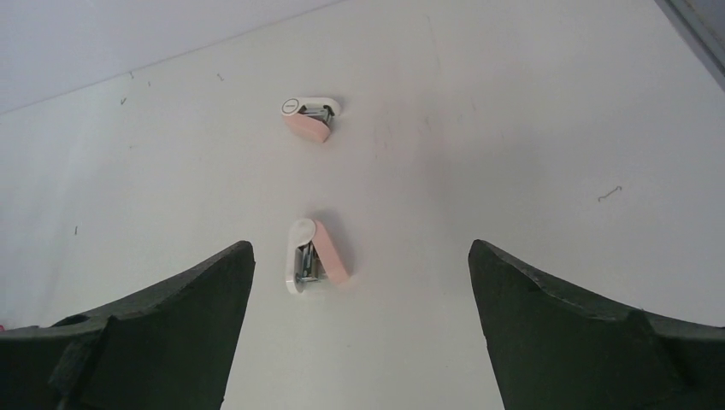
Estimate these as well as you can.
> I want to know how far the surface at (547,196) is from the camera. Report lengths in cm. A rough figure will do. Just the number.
31
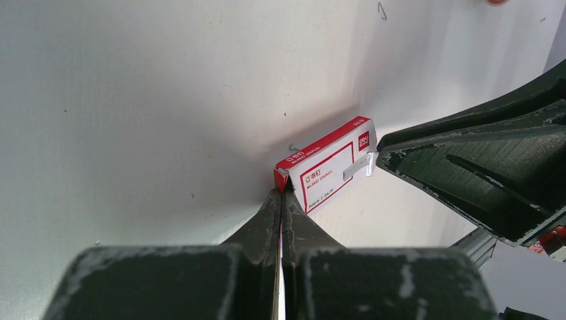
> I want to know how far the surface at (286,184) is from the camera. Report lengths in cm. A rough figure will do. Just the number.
14
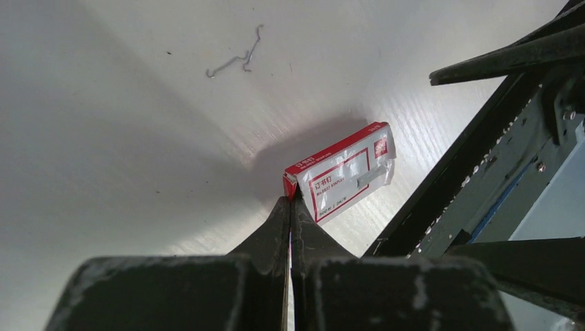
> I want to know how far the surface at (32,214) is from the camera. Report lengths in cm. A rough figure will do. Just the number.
11
